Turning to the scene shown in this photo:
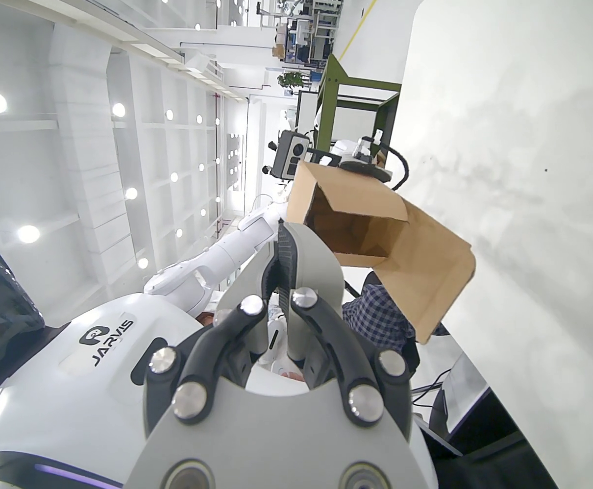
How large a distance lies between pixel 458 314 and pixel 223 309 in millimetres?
403

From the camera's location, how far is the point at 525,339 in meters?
0.250

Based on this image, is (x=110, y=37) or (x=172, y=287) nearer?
(x=172, y=287)

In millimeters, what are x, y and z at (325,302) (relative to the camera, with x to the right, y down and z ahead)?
(10, 21, 85)

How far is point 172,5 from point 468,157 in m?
7.191

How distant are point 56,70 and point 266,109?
451.5cm

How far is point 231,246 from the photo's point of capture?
0.593 metres

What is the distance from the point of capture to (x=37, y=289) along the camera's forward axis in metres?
3.039

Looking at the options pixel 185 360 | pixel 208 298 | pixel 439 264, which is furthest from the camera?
pixel 208 298

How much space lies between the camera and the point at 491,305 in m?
0.301

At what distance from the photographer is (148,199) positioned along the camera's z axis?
4774mm

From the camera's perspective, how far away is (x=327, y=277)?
0.099 m

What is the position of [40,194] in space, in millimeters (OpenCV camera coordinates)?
(-3964, -764, 3184)

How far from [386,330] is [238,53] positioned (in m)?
6.785

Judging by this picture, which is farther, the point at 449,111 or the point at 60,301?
the point at 60,301

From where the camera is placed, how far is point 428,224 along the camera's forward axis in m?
0.177

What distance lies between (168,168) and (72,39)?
274.8 cm

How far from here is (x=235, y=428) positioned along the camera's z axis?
0.052 meters

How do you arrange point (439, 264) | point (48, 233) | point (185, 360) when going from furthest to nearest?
1. point (48, 233)
2. point (439, 264)
3. point (185, 360)

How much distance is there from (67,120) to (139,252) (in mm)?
2693

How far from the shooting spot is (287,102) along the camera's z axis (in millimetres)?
6133

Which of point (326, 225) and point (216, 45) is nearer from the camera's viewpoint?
point (326, 225)

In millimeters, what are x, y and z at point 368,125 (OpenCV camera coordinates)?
(382, -644, 1229)
